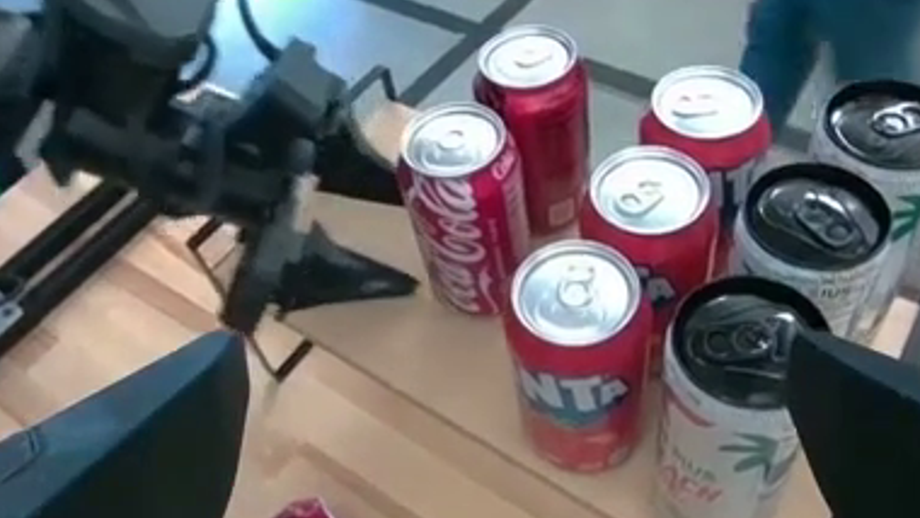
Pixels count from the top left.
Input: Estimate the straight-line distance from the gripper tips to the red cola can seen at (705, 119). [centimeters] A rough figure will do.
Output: Roughly 31cm.
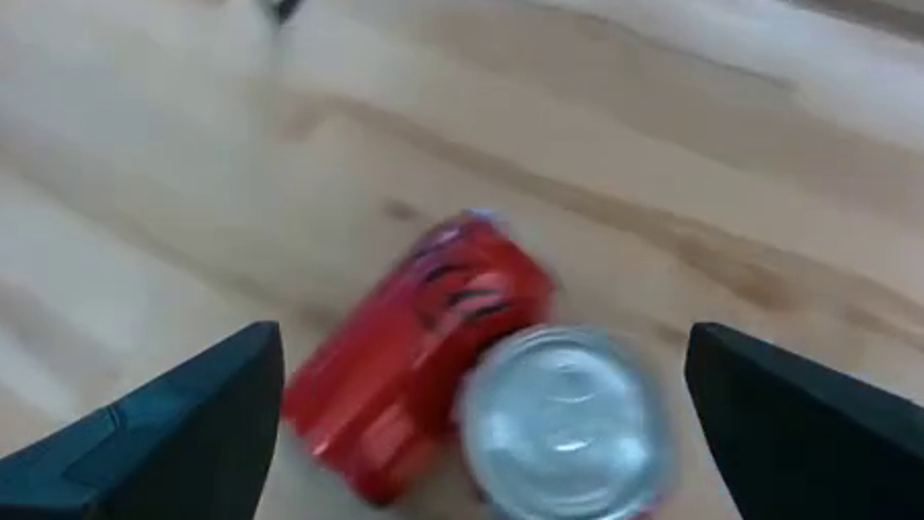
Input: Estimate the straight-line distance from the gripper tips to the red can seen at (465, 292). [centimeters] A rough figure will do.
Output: Roughly 15cm.
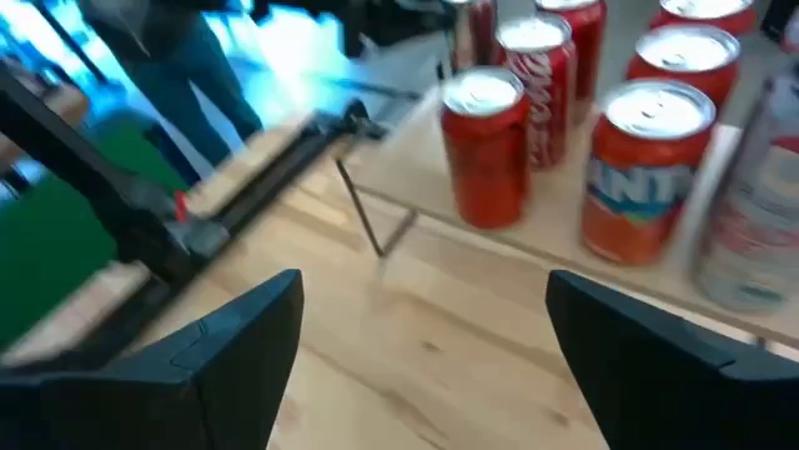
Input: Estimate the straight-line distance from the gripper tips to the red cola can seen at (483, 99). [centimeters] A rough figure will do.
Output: Roughly 20cm.
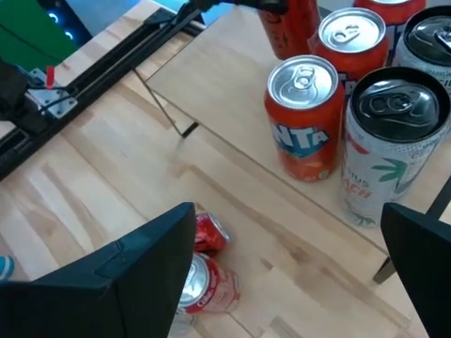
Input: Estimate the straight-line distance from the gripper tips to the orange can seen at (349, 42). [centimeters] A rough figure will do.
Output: Roughly 19cm.
